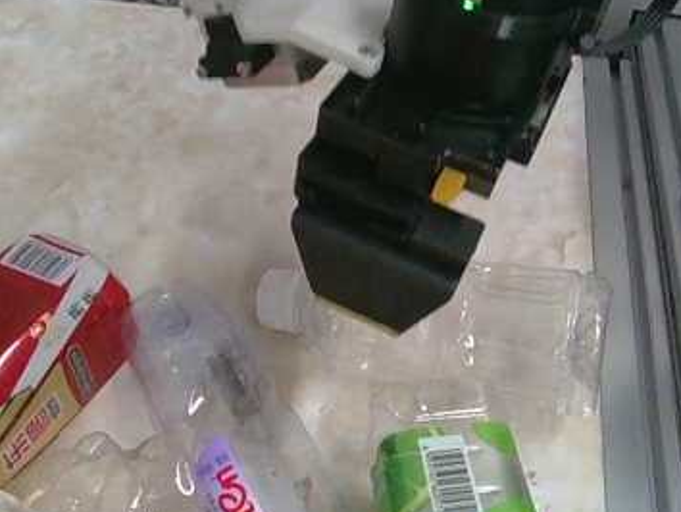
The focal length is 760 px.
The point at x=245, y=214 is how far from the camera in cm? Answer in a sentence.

The distance between the lens and the point at x=245, y=214 is 45 centimetres.

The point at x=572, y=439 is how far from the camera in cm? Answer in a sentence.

The distance between the lens and the point at x=572, y=439 is 35 centimetres.

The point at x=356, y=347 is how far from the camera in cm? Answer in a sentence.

The distance between the lens and the point at x=356, y=347 is 38 centimetres.

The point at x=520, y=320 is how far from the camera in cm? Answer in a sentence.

The distance between the lens and the point at x=520, y=320 is 40 centimetres.

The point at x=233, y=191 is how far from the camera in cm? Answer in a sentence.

The distance between the lens and the point at x=233, y=191 is 46 centimetres.

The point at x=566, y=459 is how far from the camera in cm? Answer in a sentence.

The distance between the lens and the point at x=566, y=459 is 34 centimetres.

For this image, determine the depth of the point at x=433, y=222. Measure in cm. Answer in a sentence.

The photo places the point at x=433, y=222 at a depth of 25 centimetres.

